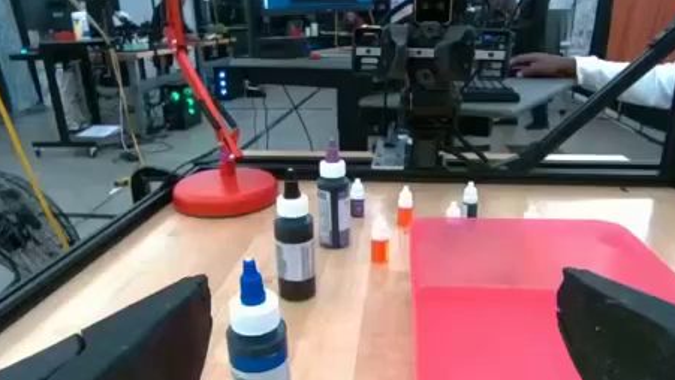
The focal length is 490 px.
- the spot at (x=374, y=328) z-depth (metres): 0.41
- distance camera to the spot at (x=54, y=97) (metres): 3.57
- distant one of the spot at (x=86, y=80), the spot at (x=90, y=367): spot at (x=86, y=80)
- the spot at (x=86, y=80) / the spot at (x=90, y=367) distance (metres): 4.19
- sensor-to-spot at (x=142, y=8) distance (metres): 4.66
